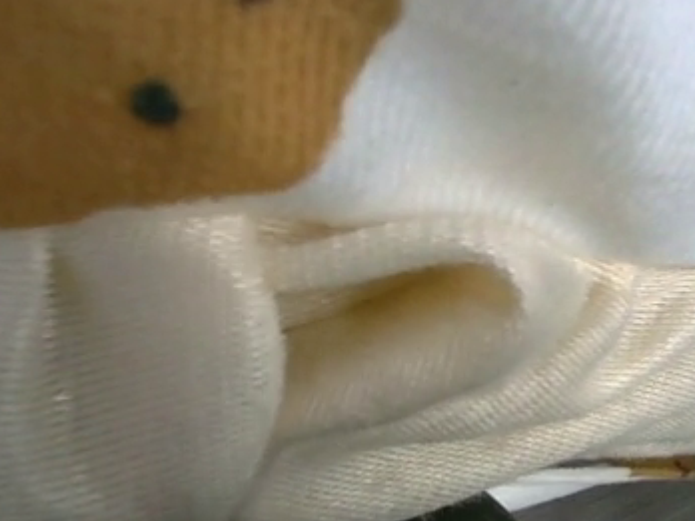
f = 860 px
<question>Please tell me the depth of the spot at 514,402 as seen from the camera. (in cm) No need to be exact.</question>
<answer>roughly 8 cm</answer>
<question>Has the spot at 362,80 got more than 3 cm of space between it and the camera? Return a boolean.</question>
<answer>true</answer>
<question>Estimate the true distance between the spot at 10,144 and the spot at 362,456. (in cm) No need to be exact.</question>
<answer>roughly 4 cm</answer>
<question>Range to the spot at 362,456? (in cm) No need to be exact.</question>
<answer>roughly 8 cm</answer>
<question>Find the distance between the spot at 380,400 and the camera. (in cm) No need to be exact.</question>
<answer>roughly 7 cm</answer>
<question>Say how far the spot at 514,402 is from the spot at 178,222. (in cm) No need to be exact.</question>
<answer>roughly 4 cm</answer>
